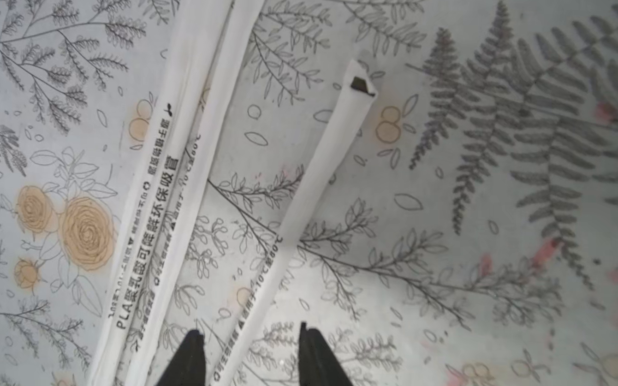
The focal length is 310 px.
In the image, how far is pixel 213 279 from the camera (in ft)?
0.486

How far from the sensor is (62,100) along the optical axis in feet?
0.481

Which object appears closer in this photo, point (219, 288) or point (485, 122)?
point (485, 122)

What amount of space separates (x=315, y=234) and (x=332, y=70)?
0.064 metres

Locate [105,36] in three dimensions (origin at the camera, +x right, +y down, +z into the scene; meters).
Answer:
(-0.104, -0.075, 0.138)

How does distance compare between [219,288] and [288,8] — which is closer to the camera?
[288,8]

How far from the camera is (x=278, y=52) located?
0.130m

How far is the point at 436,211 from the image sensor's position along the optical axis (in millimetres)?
131

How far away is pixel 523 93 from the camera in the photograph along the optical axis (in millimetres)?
122

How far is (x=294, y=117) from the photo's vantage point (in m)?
0.133

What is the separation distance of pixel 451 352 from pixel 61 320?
202 millimetres

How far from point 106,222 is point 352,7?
154 millimetres

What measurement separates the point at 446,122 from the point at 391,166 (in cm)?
2.4

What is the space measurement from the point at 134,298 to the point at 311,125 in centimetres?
12.0

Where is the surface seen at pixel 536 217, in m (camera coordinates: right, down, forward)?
(0.078, 0.007, 0.128)

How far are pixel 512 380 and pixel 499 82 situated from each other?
103 mm

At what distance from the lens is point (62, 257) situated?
160 mm

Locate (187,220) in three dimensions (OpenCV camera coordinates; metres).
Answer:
(-0.057, 0.012, 0.140)

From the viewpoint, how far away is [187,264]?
0.149 m

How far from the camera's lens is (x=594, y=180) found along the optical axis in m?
0.124

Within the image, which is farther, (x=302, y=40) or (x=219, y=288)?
(x=219, y=288)
